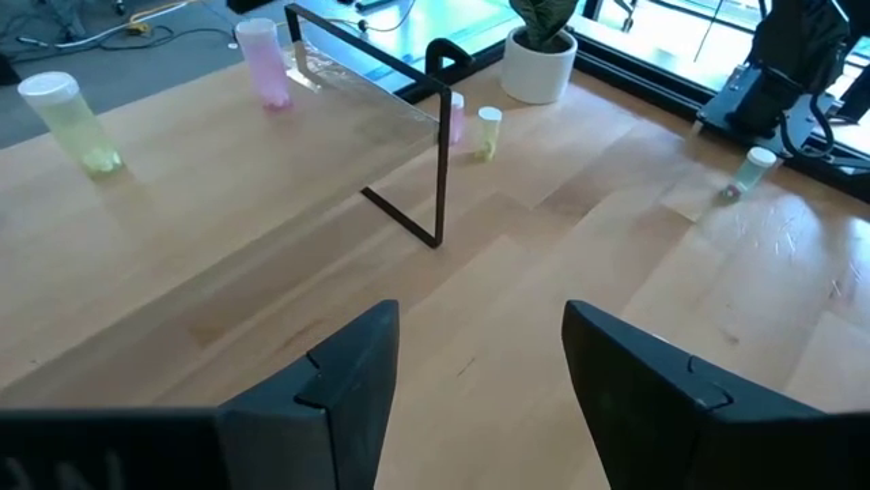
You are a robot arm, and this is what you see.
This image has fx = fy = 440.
Setting something down next to the small pink-topped bottle located at <254, 29> but not between the white-topped bottle located at <49, 90> and the small pink-topped bottle located at <254, 29>, which side of the small pink-topped bottle located at <254, 29> should it go, right or left?

right

To close the gap between the small pink-topped bottle located at <254, 29> and the white-topped bottle located at <49, 90> by moving only the white-topped bottle located at <49, 90>, which way should the arm slide it in the image, left or right?

right

